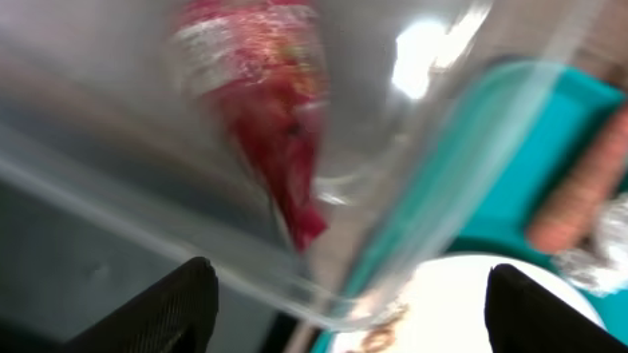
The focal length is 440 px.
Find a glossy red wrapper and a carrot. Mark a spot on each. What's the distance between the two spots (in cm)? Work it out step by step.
Glossy red wrapper: at (249, 70), depth ≈ 21.2 cm
Carrot: at (564, 218), depth ≈ 25.3 cm
Offset in the image plane ≈ 19.2 cm
Depth offset = 25.3 - 21.2 = 4.1 cm
Distance = √(offset in the image plane² + depth offset²) = √(19.2² + 4.1²) = 19.6 cm
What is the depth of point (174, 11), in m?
0.25
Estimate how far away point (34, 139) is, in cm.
27.1
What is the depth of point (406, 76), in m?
0.26
